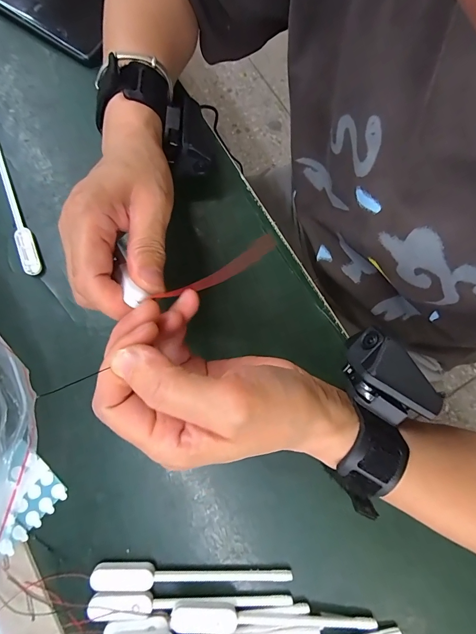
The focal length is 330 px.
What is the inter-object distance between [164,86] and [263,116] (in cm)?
101.0

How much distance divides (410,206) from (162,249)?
190mm

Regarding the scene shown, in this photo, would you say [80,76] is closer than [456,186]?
No

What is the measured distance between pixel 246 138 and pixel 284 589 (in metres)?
1.157

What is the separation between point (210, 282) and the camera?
160mm

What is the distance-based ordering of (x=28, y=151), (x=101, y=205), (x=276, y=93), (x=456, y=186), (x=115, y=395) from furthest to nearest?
(x=276, y=93) > (x=28, y=151) > (x=456, y=186) > (x=101, y=205) > (x=115, y=395)

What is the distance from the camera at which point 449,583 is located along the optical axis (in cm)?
27.0

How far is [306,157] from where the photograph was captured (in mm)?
332

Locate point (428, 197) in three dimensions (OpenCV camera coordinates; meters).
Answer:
(0.135, -0.086, 0.234)

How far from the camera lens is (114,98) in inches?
8.77

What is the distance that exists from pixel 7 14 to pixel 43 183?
19.2 cm

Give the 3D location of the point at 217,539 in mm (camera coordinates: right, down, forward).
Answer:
(-16, 170, 267)

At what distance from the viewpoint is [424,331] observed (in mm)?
391

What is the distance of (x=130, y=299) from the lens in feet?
0.580

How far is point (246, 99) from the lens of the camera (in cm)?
112.5

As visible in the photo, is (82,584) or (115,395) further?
(82,584)

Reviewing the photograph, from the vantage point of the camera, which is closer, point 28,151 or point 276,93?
point 28,151

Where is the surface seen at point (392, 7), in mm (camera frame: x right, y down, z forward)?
(92, -186, 189)

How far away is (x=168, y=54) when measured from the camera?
289 mm

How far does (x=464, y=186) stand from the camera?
0.206 metres

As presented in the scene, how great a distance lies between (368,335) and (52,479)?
0.261 m

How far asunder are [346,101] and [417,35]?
0.067 metres

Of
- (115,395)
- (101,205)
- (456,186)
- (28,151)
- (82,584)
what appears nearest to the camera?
(115,395)
